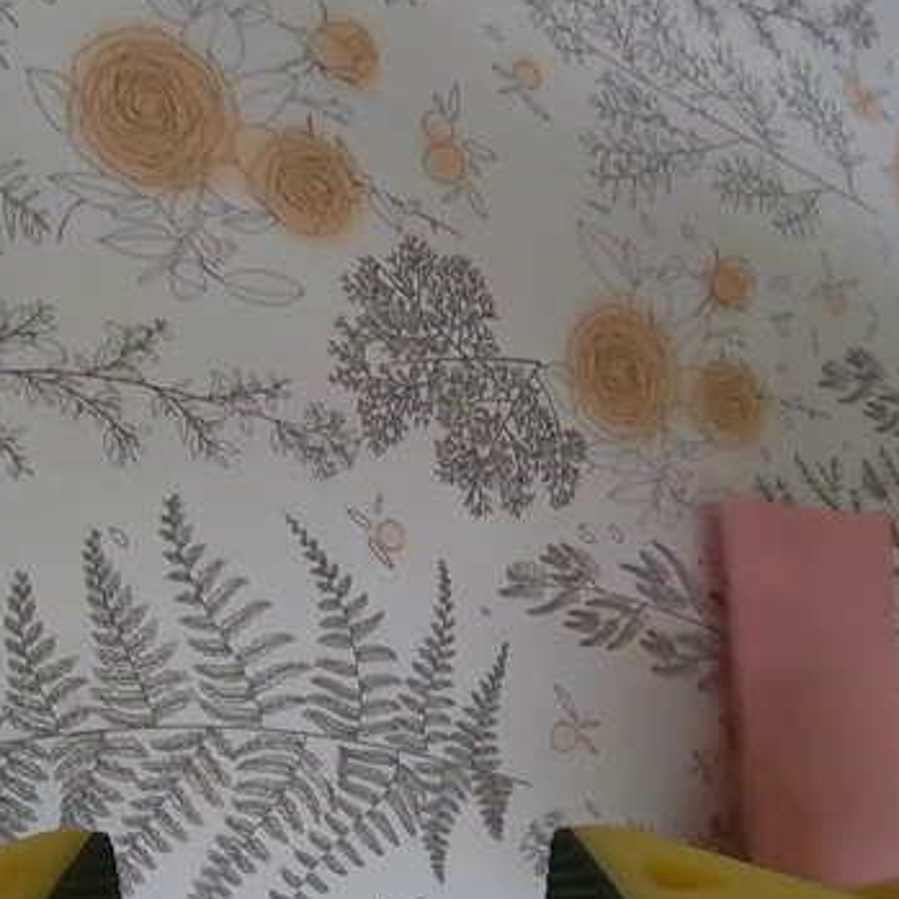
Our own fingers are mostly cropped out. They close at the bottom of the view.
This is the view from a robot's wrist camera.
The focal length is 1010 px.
**Question:** Which is nearer to the fingers' tips: the pink paper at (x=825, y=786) or the paper sheet at (x=148, y=361)?
A: the paper sheet
B: the pink paper
**Answer:** A

